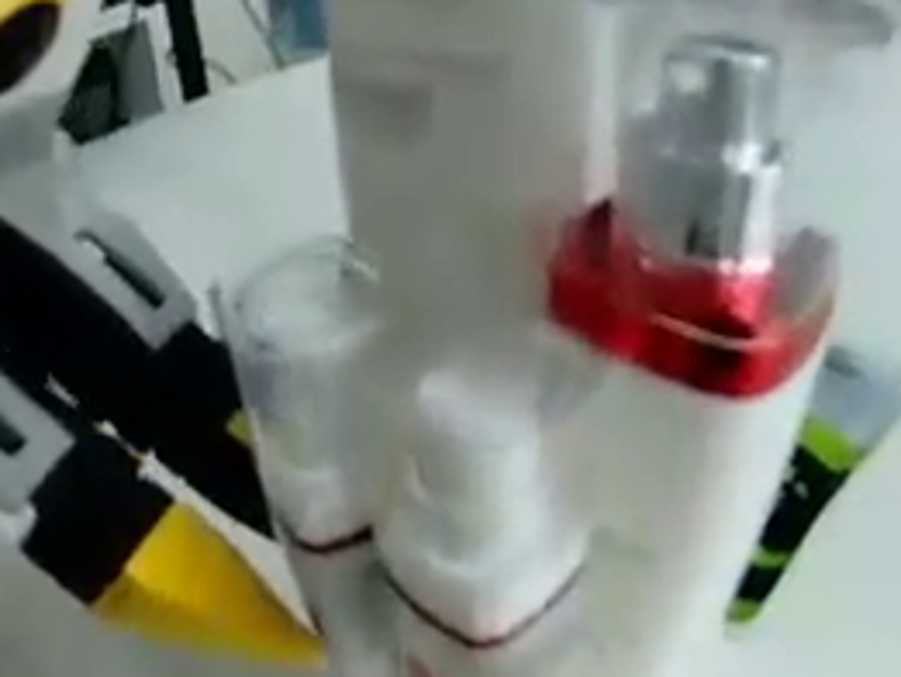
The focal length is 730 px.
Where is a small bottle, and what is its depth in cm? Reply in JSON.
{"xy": [478, 544], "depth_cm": 9.8}
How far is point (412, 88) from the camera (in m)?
0.104
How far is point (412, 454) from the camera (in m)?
0.096
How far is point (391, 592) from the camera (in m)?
0.123
